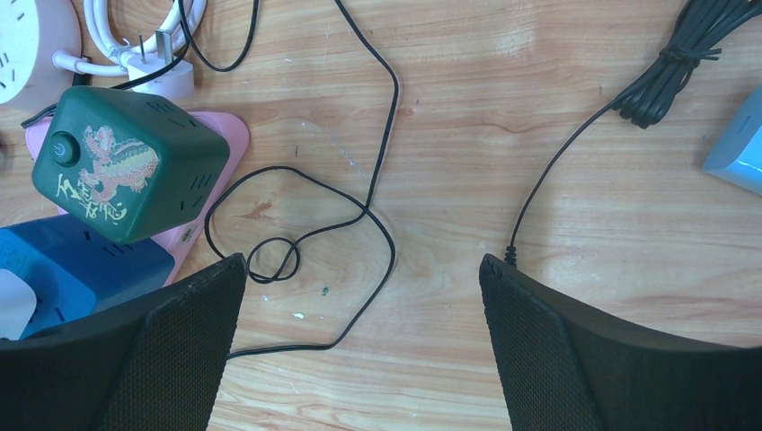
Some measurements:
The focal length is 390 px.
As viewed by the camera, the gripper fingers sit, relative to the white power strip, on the right.
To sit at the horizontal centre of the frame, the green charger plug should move right.
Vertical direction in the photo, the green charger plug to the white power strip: up.
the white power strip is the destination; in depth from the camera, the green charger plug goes farther
